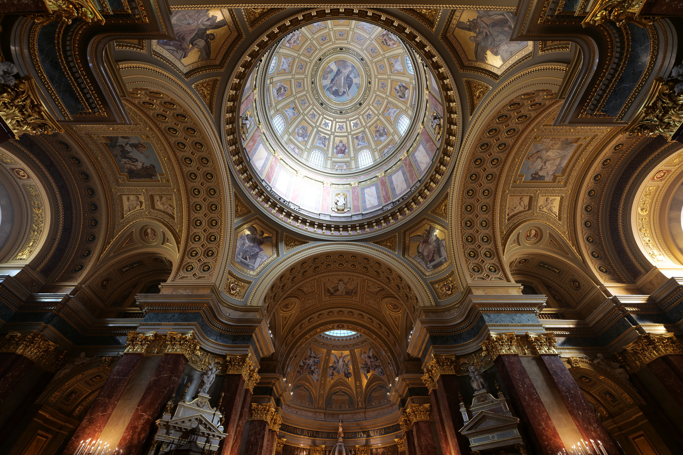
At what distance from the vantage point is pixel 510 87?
33.7 feet

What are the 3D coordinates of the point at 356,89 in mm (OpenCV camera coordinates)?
(1176, -10812, 24109)

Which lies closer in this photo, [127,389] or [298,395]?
[127,389]

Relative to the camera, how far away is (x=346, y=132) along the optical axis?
23938 mm

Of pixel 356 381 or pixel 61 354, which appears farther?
pixel 356 381

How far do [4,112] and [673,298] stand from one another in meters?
19.6

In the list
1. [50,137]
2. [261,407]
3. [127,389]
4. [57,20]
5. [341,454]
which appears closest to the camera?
[57,20]

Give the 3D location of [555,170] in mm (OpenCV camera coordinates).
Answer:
(9522, -2547, 13688)

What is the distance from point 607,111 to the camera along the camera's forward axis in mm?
6516

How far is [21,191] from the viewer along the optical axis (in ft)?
40.4

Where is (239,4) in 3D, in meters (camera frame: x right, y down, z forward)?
(-2.23, -4.87, 6.70)

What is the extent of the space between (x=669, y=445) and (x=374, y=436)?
1915cm

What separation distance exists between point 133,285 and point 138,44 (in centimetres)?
1173

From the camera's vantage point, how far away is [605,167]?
13.2m

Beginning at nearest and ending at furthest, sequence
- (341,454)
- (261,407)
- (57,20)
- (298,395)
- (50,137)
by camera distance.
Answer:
1. (57,20)
2. (50,137)
3. (261,407)
4. (341,454)
5. (298,395)

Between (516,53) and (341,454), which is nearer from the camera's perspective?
(516,53)

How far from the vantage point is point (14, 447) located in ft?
33.2

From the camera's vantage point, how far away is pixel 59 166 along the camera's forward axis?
12445mm

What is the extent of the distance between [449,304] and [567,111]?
9319 millimetres

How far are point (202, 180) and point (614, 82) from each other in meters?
13.9

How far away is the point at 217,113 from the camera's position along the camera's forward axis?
12492 millimetres

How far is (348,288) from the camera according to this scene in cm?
1966

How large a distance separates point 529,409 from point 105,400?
1291 cm
